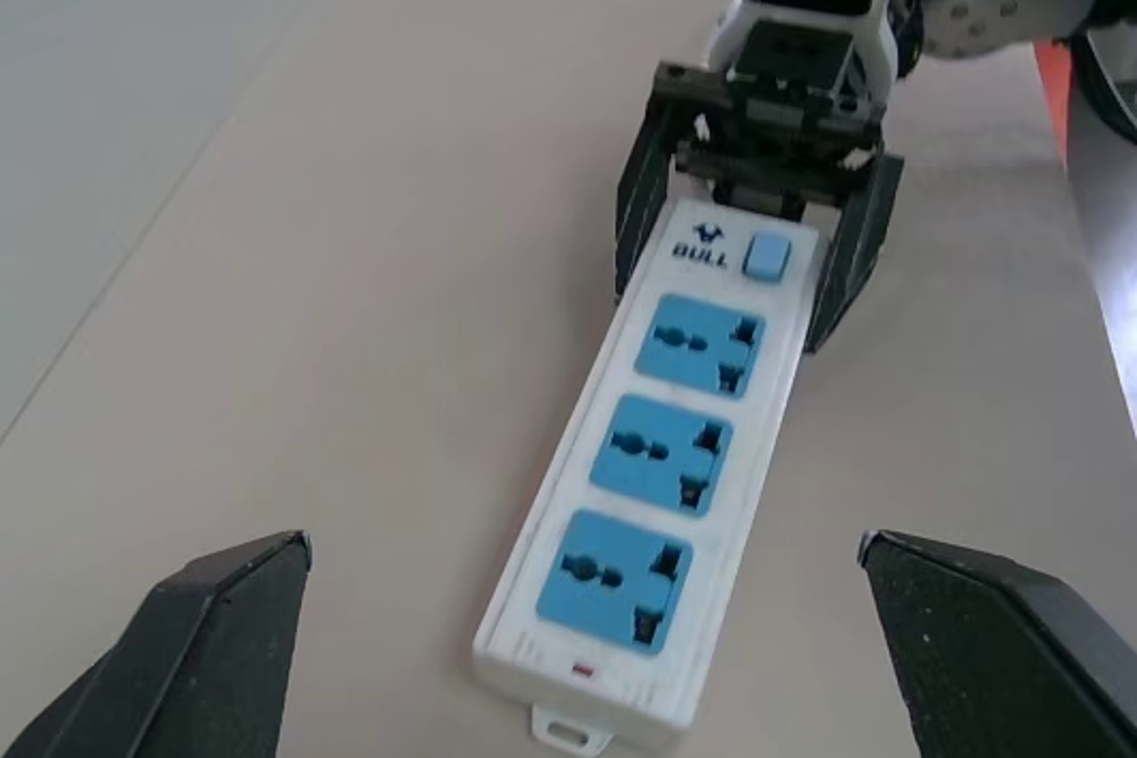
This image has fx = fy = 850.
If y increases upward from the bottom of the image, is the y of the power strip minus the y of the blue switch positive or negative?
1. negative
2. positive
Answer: 1
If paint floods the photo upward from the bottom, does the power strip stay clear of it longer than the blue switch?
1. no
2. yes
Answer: 1
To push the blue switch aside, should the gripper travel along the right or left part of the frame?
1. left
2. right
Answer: 2
